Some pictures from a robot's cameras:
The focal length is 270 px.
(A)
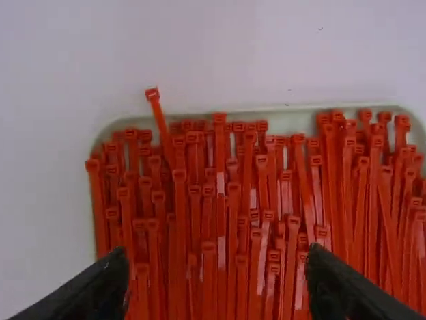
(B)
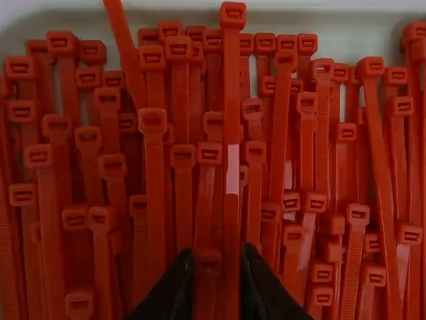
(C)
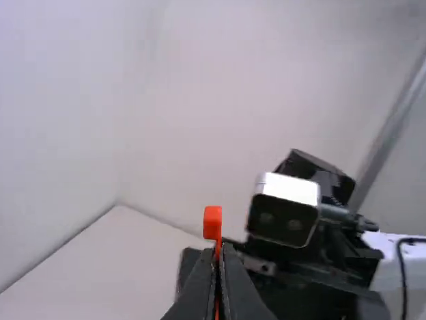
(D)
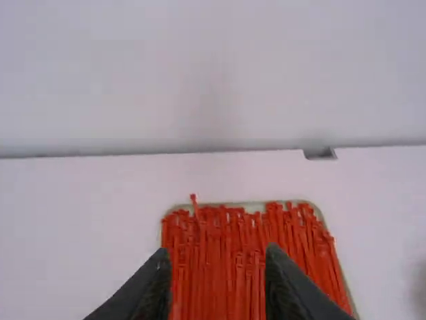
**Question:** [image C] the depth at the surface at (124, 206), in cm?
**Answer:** 105 centimeters

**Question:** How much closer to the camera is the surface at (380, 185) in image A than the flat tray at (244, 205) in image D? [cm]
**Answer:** 25 centimeters

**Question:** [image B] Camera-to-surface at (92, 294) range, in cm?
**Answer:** 9 centimeters

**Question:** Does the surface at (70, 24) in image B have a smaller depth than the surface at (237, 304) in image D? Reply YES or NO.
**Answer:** YES

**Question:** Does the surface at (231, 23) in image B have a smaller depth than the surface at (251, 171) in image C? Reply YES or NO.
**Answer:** YES

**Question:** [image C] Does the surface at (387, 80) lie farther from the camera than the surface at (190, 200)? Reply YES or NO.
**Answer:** NO

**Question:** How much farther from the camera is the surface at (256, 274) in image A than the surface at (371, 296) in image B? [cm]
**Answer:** 8 centimeters

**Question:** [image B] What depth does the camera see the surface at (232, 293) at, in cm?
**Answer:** 10 centimeters

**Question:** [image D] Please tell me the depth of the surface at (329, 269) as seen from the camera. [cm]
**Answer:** 37 centimeters

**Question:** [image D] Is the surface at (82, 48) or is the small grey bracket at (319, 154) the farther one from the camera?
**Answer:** the small grey bracket at (319, 154)

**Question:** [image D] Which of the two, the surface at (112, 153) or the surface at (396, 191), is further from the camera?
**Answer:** the surface at (112, 153)

